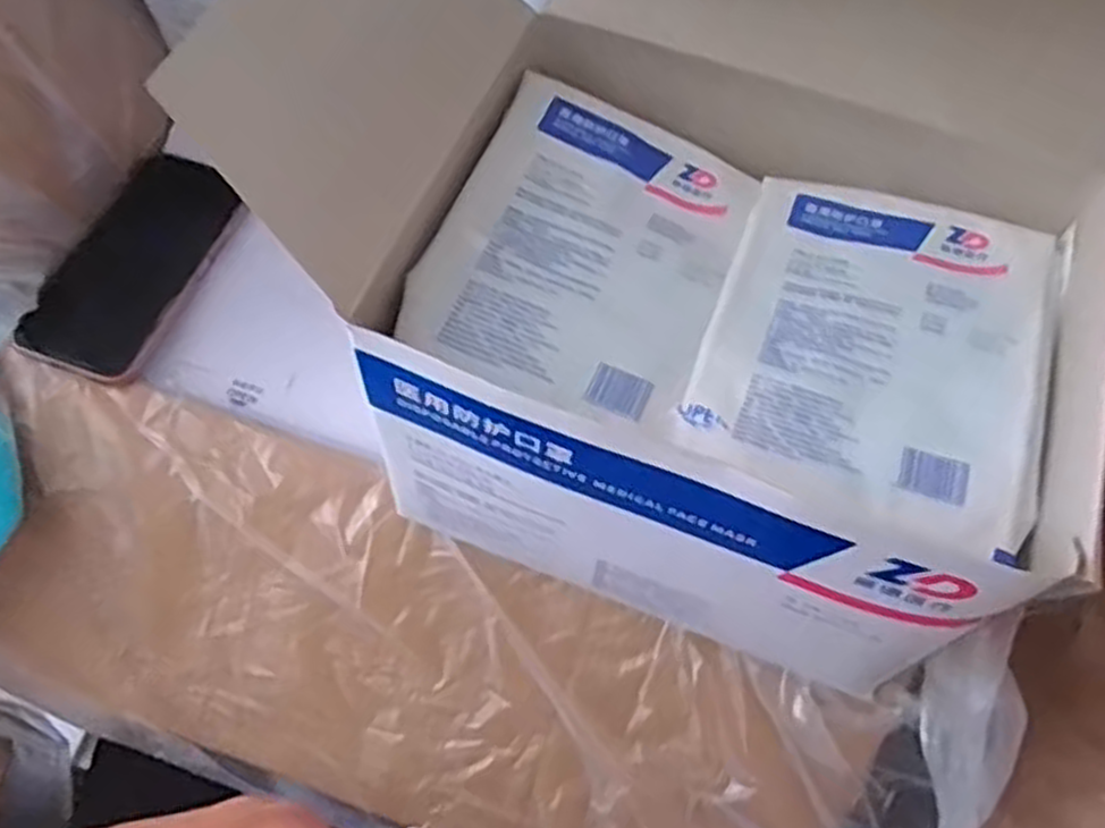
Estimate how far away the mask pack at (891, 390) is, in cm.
36.8
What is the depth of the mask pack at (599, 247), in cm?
38.7
